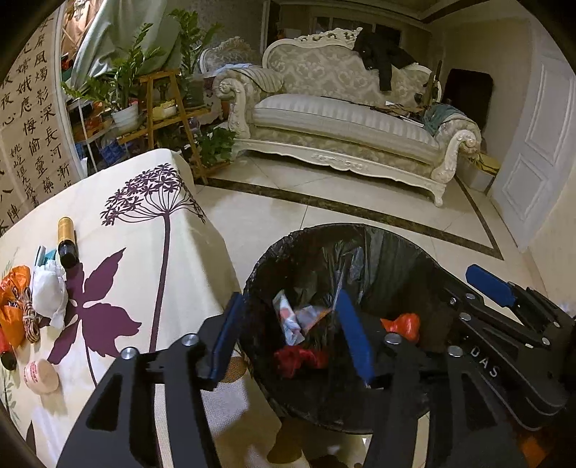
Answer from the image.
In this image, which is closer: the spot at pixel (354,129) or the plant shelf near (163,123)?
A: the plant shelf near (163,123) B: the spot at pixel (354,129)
A: the plant shelf near (163,123)
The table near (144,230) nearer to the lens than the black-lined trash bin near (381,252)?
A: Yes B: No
A: Yes
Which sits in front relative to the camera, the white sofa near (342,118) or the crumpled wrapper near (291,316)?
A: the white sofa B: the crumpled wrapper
B: the crumpled wrapper
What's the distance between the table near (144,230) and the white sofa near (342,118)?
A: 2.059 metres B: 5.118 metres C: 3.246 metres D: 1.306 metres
D: 1.306 metres
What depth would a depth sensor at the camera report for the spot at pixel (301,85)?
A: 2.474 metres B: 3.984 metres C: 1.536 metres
C: 1.536 metres
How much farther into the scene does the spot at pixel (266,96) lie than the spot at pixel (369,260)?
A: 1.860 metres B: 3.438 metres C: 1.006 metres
C: 1.006 metres
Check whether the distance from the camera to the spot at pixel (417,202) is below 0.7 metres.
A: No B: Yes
A: No
